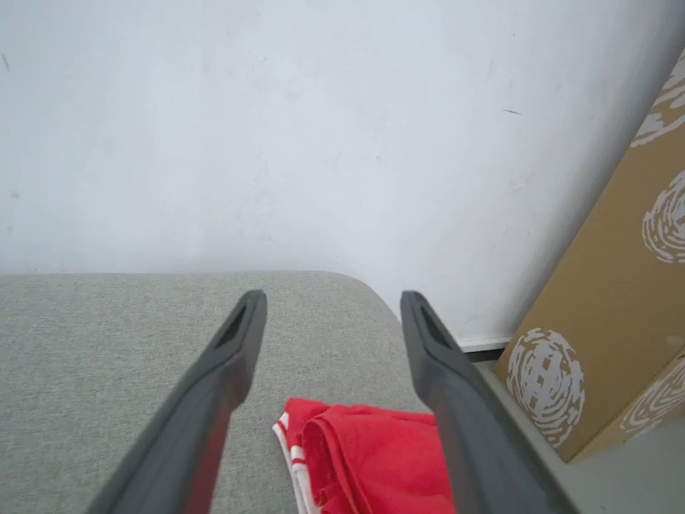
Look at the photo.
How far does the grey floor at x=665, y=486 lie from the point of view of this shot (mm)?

638 millimetres or so.

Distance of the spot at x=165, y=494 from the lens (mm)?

54 millimetres from the camera.

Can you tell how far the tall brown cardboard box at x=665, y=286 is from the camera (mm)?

Roughly 544 millimetres from the viewpoint.

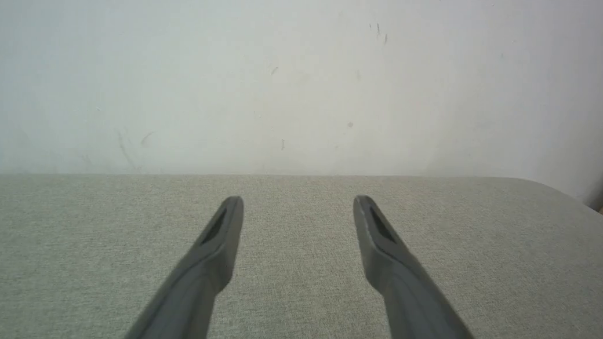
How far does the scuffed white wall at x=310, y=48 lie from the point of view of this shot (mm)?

444 millimetres or so.

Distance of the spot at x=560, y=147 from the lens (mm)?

696 millimetres from the camera.

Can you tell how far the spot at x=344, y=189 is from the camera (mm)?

Roughly 369 millimetres from the viewpoint.

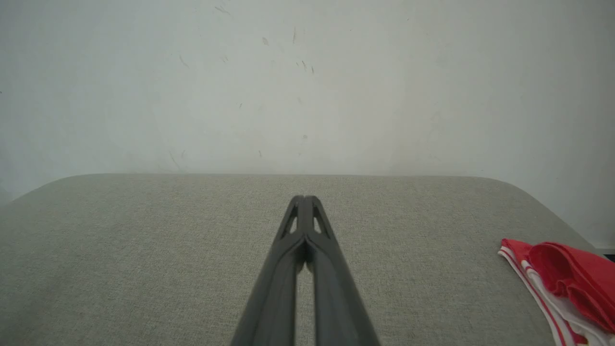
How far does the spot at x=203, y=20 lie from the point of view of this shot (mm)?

494 millimetres or so.

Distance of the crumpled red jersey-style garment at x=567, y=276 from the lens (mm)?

206 millimetres from the camera.

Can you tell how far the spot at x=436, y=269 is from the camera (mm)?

Roughly 259 millimetres from the viewpoint.

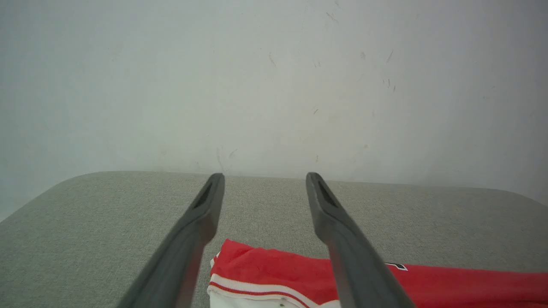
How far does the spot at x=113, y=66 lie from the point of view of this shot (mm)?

451 millimetres or so.

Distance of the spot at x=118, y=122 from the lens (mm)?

507 millimetres from the camera.

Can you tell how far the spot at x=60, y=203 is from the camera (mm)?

Roughly 319 millimetres from the viewpoint.

